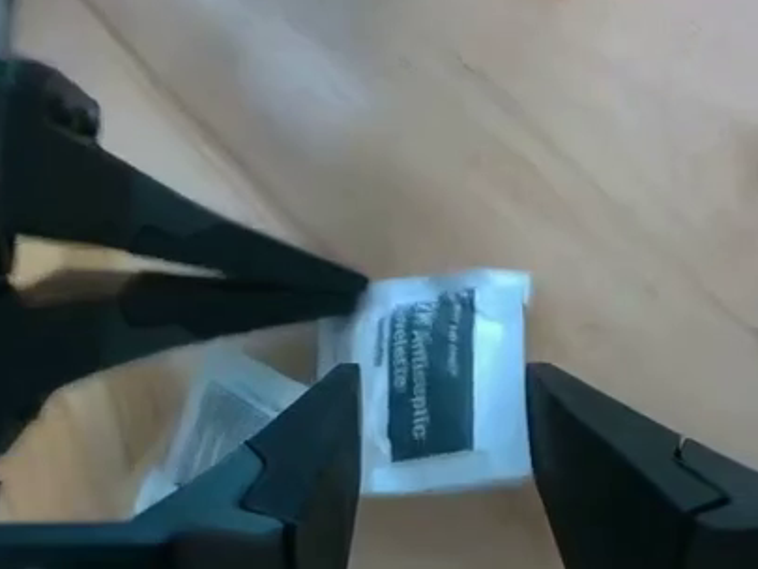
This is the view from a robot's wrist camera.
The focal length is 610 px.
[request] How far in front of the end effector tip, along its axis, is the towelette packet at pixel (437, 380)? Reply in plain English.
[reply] Along the gripper's pointing direction, the towelette packet at pixel (437, 380) lies ahead of the fingertips by 1.1 cm.
